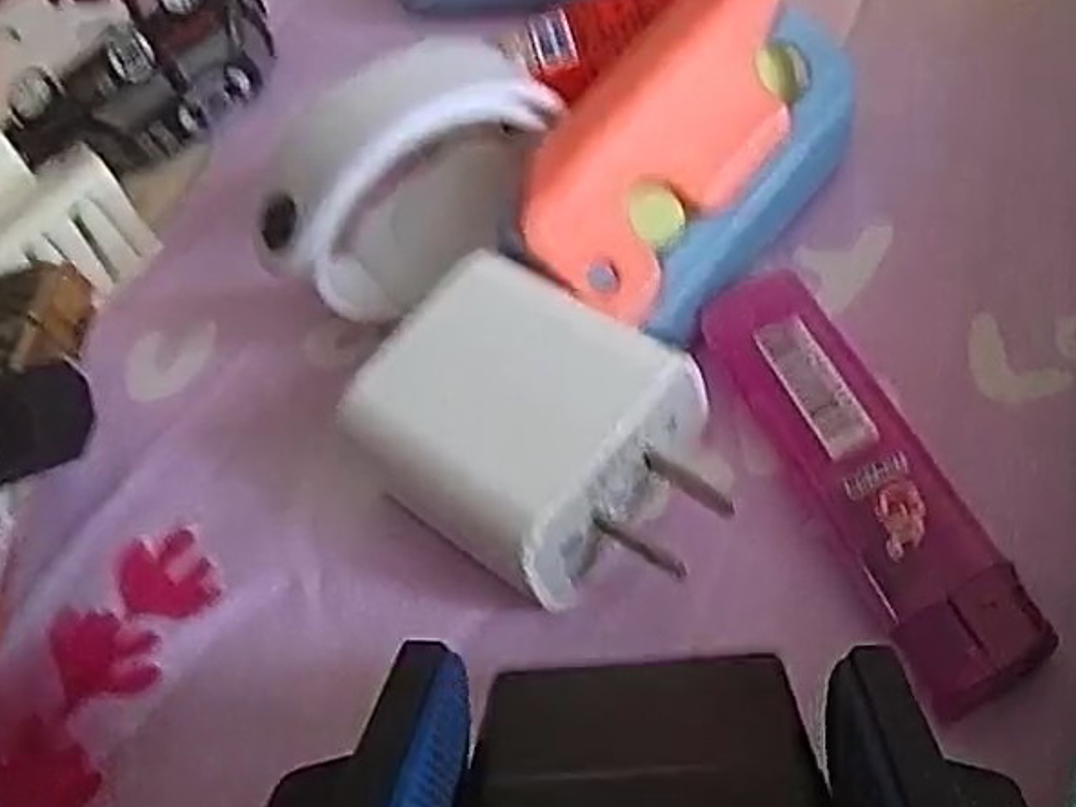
what is distance between the purple lighter at (962,618) and the white charger at (508,413)
I need it in inches. Number only. 3
What's the depth to the white charger at (508,413), in inches? Number only. 6
